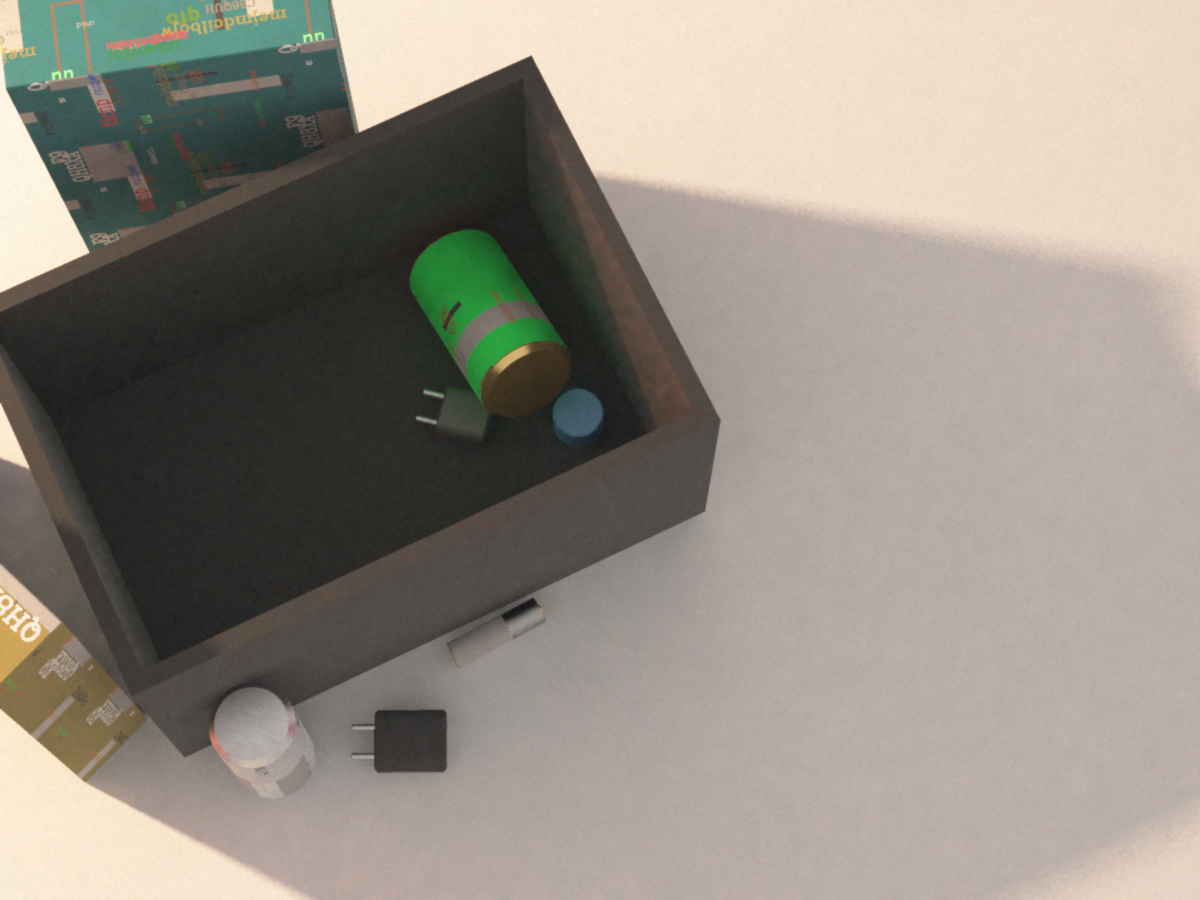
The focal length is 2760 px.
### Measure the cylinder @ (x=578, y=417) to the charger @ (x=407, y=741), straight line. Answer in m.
about 0.24 m

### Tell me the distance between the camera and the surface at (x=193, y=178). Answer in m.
about 1.80 m

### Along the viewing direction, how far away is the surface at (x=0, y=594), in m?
about 1.52 m

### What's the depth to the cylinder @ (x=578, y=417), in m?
about 1.84 m

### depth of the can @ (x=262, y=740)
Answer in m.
about 1.67 m

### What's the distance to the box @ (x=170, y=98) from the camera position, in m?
about 1.67 m

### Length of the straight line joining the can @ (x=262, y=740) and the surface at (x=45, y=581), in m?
about 0.25 m

